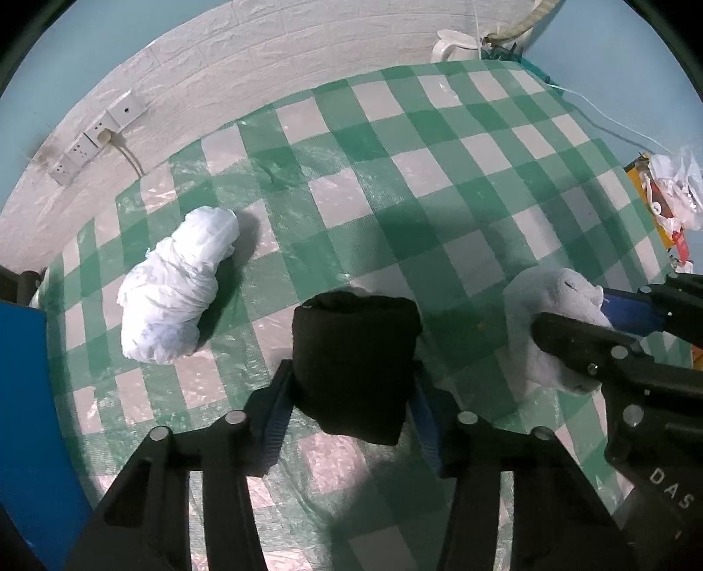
Q: Between the surface at (391, 133) and the surface at (394, 473), what's closest to the camera?
A: the surface at (394, 473)
Q: From the camera's point of view, is the surface at (539, 436) or the surface at (195, 172) farther away?
A: the surface at (195, 172)
Q: When you look at this photo, can you tell me which of the two, the surface at (520, 155) or the surface at (385, 510), is positioned farther away from the camera that took it?
A: the surface at (520, 155)
Q: How far from the camera would you say the surface at (370, 272) is?
A: 5.8 inches
